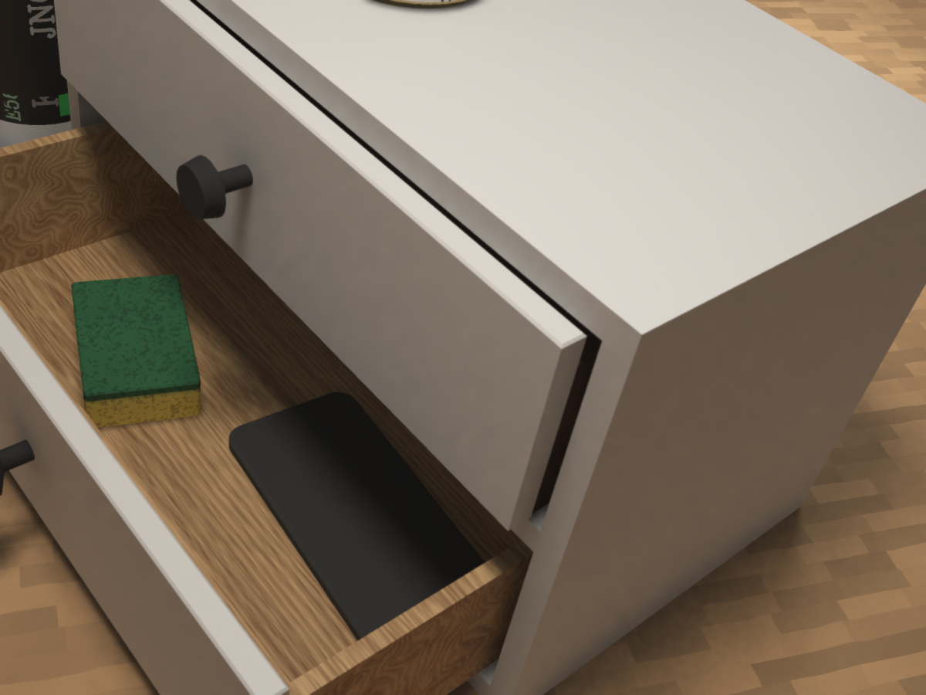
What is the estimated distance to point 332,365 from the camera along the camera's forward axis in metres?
0.642

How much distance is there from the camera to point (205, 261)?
69.3cm

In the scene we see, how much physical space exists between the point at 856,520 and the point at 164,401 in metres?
0.394

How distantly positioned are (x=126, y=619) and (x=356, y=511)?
0.126m

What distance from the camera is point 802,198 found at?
424 mm

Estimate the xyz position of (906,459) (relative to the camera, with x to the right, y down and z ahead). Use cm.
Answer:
(27.3, 6.9, 68.4)

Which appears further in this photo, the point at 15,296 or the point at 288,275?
the point at 15,296

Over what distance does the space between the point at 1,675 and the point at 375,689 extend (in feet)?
0.577

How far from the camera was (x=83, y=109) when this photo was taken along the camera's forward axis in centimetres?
64.6

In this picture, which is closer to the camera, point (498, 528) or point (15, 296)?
point (498, 528)

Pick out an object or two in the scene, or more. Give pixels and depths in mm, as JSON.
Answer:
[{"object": "phone", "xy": [352, 509], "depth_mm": 557}]

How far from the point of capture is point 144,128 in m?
0.555

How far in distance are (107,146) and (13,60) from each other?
0.350 feet

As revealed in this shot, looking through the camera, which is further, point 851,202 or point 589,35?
point 589,35

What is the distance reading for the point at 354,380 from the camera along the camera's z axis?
63.6 cm

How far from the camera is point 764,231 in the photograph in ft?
1.324

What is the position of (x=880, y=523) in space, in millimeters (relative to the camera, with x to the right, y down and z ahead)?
(241, 101, 641)

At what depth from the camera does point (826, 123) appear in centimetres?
47.2
